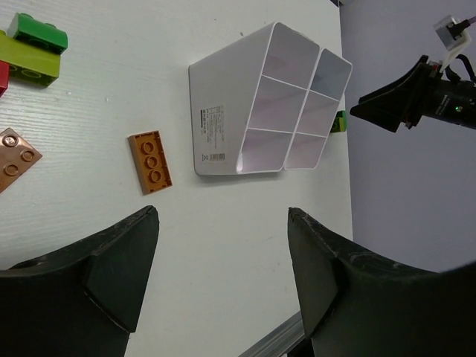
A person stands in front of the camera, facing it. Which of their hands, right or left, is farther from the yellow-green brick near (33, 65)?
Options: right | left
left
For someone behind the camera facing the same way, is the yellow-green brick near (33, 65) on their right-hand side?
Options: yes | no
no
